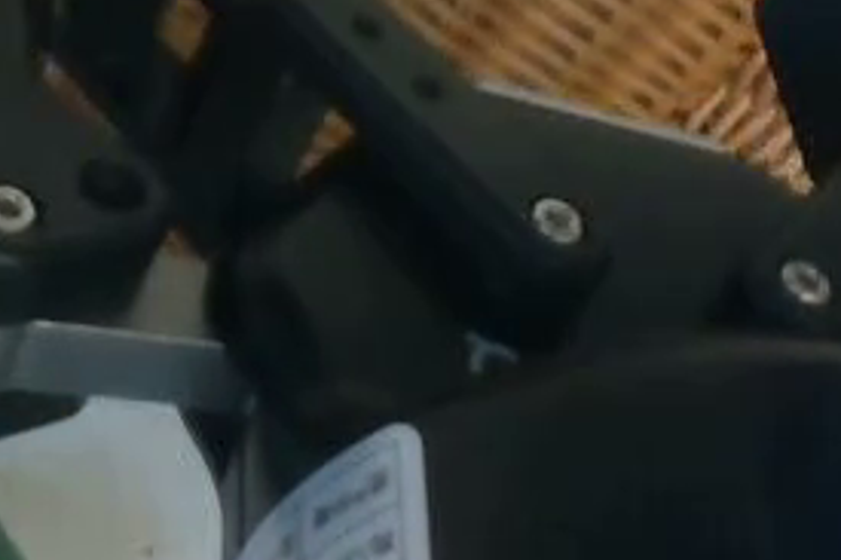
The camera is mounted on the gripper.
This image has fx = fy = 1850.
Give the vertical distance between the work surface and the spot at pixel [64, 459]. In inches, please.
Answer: It's 0.0 in up.
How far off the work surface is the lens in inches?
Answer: It's 12.2 in up.
